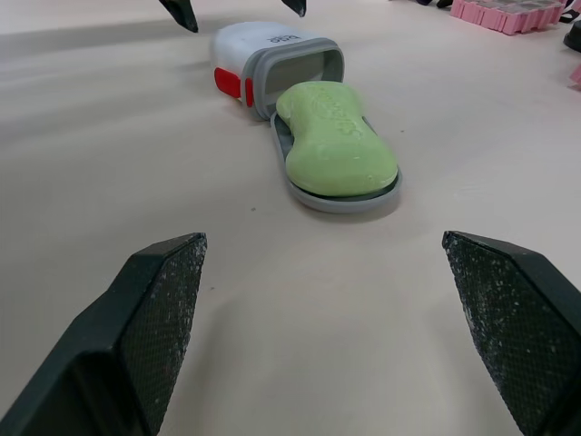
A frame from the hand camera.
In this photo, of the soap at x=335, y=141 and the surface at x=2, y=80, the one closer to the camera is the soap at x=335, y=141.
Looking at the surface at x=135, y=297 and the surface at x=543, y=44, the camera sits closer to the surface at x=135, y=297.
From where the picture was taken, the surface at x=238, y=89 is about 22 centimetres away.
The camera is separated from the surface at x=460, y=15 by 42 centimetres.
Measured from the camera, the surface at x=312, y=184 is 16 centimetres away.
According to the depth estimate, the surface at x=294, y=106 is 19 centimetres from the camera.
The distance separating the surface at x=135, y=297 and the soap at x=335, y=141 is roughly 12 centimetres.
